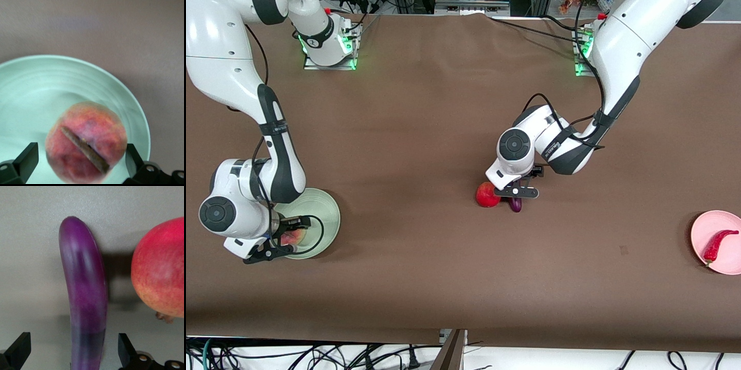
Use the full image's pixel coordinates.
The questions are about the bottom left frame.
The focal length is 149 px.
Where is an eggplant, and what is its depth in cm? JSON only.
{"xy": [85, 301], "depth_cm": 14.0}
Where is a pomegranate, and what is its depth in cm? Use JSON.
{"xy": [173, 266], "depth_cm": 9.4}
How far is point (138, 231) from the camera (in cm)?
14.8
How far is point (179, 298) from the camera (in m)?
0.098
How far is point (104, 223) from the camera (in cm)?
15.1
